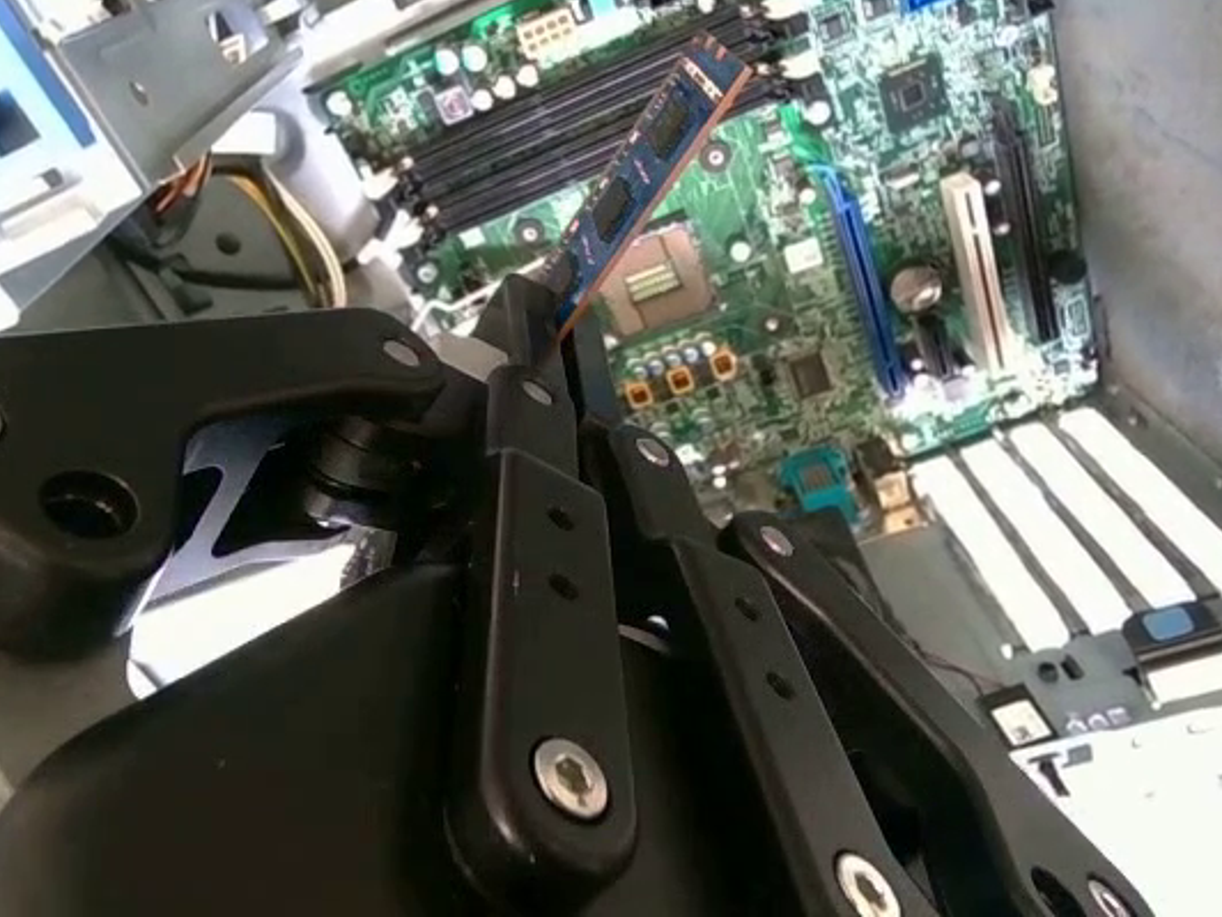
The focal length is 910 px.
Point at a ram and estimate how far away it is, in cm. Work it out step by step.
Location: (655, 168)
Edges: (554, 289), (729, 52)
Apparent span = sqrt((729 - 554)^2 + (289 - 52)^2) = 295 px
Physical span ≈ 4.4 cm
Distance from the camera = focal length * physical span / apparent span = 910 * 4.4 / 295 = 13.6 cm
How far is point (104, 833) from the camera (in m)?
0.052
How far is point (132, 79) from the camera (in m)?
0.208
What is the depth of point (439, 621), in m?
0.080
